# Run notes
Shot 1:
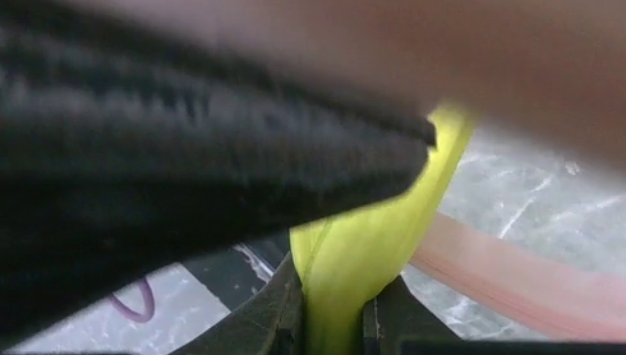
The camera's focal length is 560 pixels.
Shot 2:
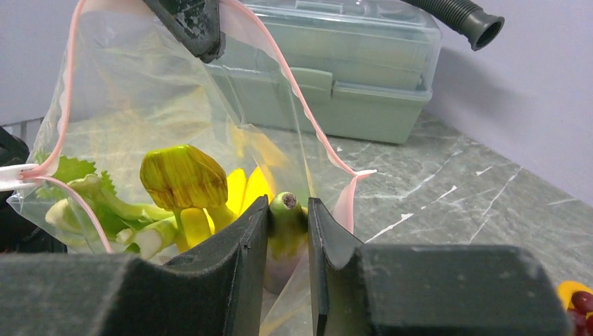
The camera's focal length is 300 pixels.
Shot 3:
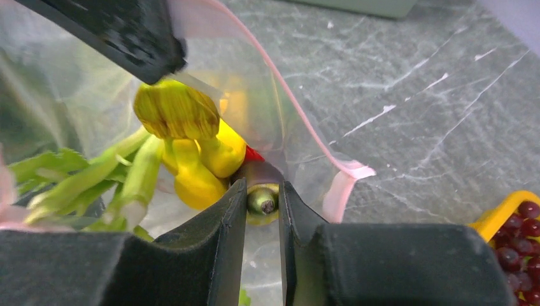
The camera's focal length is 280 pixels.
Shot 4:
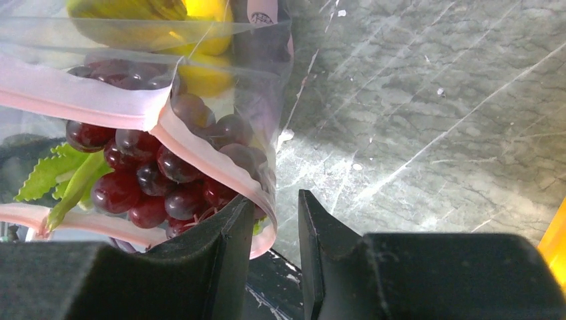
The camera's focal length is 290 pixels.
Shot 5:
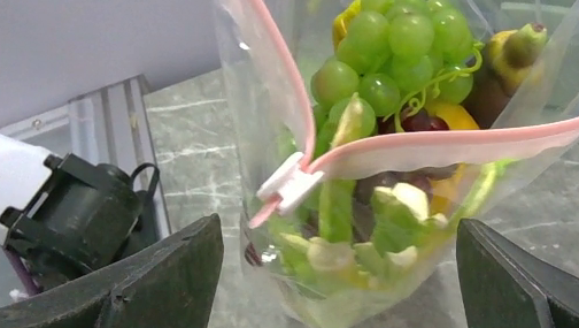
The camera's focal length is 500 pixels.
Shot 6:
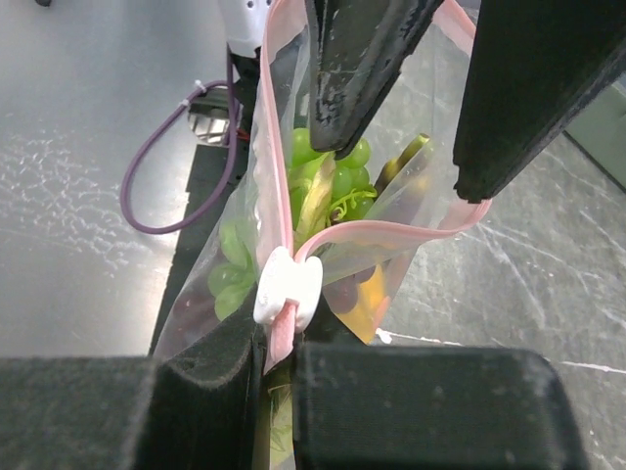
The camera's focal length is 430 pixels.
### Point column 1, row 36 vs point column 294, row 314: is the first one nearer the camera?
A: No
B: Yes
A

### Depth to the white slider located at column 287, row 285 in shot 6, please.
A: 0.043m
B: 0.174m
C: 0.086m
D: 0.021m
C

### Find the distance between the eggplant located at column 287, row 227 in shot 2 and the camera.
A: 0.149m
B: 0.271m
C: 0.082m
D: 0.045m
A

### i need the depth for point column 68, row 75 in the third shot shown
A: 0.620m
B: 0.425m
B

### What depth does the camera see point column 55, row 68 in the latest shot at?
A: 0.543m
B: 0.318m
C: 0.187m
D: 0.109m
A

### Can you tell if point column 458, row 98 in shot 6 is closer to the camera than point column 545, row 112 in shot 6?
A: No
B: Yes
A

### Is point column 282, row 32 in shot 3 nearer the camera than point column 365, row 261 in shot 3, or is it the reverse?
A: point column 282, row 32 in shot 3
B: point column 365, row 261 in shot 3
B

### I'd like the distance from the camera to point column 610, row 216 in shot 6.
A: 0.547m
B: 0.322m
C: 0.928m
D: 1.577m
A

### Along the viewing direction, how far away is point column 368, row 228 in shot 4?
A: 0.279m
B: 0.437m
A

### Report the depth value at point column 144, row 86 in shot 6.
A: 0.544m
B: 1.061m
A

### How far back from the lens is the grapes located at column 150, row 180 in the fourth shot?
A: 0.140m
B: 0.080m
A

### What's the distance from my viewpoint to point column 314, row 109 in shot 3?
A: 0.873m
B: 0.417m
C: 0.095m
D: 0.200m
B

